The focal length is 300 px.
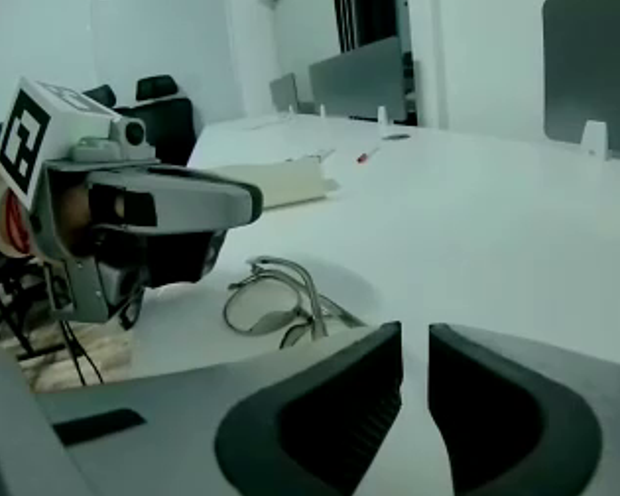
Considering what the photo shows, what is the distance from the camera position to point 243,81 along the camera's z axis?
2.460 m

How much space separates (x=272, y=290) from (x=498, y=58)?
2.203 feet

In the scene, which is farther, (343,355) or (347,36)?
(347,36)

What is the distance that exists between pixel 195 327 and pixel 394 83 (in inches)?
31.00

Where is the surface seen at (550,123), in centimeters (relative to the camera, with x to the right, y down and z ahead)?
(38.0, -19.2, 34.5)

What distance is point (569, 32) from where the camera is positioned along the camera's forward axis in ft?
0.791

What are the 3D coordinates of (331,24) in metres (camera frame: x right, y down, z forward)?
(0.045, -1.246, 1.411)

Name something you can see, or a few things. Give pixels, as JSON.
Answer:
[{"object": "glasses", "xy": [272, 302]}]

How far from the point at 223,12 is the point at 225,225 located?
2.879m

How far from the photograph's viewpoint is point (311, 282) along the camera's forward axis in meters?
0.237

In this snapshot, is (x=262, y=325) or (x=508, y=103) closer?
(x=262, y=325)

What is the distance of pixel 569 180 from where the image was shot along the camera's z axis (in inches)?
10.60

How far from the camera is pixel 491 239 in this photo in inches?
8.90

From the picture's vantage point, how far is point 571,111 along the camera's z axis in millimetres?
299

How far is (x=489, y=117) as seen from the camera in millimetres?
583

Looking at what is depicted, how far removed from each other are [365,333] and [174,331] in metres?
0.174

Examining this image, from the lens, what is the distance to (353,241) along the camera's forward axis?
28.4 cm
